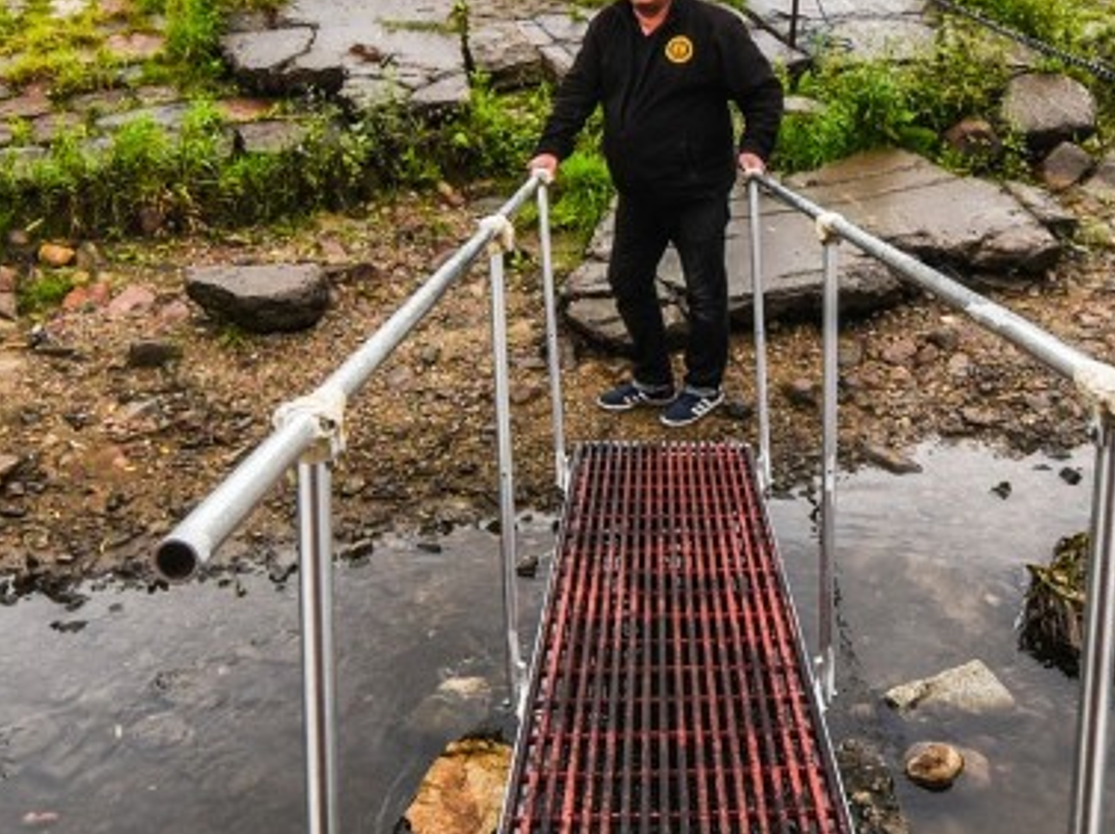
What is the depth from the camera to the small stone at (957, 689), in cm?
352.8
